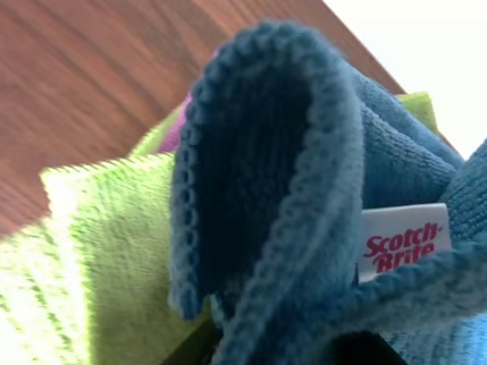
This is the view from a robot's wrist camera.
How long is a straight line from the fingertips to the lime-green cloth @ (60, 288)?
About 5.7 centimeters.
